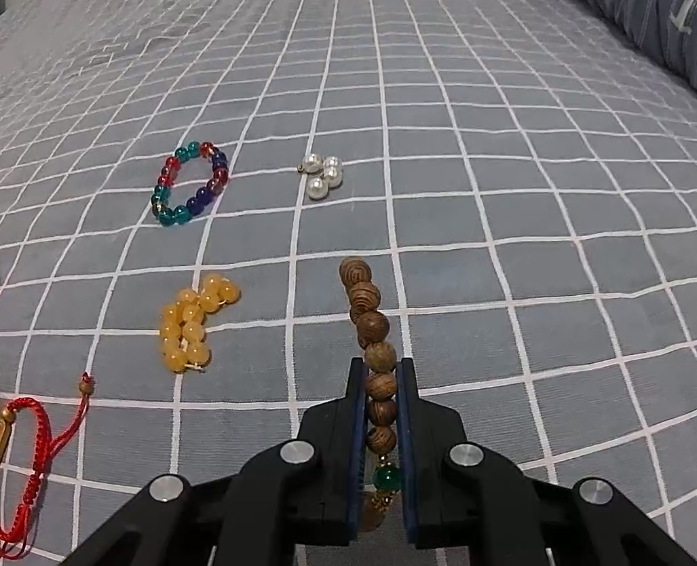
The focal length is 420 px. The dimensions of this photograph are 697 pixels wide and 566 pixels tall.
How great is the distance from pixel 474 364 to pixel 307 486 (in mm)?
114

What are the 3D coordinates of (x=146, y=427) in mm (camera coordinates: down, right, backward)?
(60, -85, -153)

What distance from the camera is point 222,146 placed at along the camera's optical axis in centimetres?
27.0

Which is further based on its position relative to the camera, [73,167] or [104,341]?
[73,167]

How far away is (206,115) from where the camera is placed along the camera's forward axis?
1.002 feet

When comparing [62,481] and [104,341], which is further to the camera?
[104,341]

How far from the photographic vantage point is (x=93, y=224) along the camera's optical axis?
22.9 centimetres

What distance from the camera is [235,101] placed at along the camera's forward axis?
316mm

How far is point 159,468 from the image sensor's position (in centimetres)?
14.3

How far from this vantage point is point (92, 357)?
172 mm

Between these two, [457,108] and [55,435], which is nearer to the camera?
[55,435]

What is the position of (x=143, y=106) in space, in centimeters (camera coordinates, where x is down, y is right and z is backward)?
(-16.0, -19.3, -33.0)

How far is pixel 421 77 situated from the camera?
330mm

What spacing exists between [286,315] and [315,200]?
0.249 ft

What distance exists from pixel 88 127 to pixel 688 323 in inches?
18.85

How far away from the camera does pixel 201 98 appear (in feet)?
1.071

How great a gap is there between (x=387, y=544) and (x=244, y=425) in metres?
0.070
